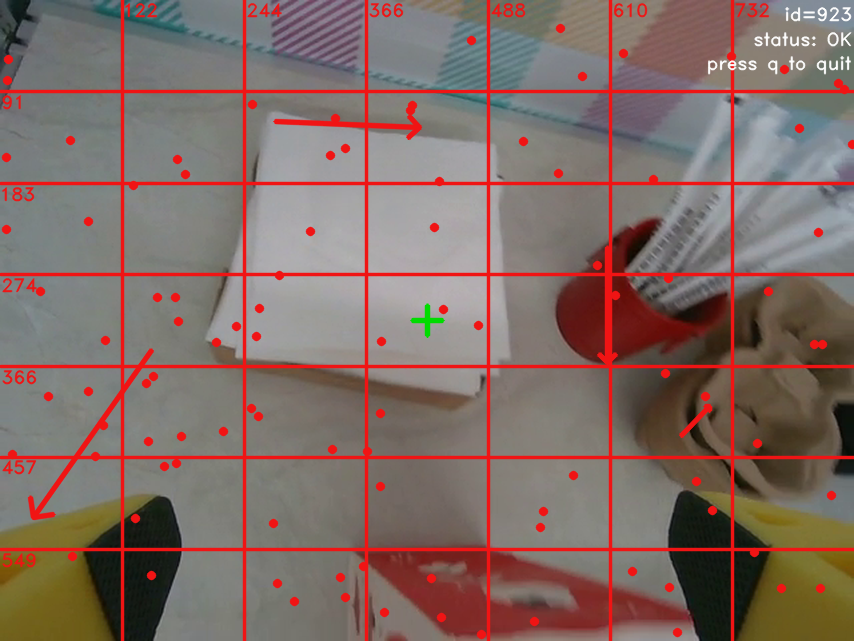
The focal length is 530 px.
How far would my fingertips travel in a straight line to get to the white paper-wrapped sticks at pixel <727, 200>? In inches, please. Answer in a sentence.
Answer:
Measured from the fingertips, the white paper-wrapped sticks at pixel <727, 200> are 15.5 inches away.
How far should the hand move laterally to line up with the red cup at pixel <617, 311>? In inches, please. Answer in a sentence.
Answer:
Laterally, the red cup at pixel <617, 311> lies away from the gripper tips by 6.3 inches right.
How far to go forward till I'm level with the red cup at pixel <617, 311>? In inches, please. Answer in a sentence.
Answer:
The remaining forward travel before the fingers are even with the red cup at pixel <617, 311> is 12.4 inches.
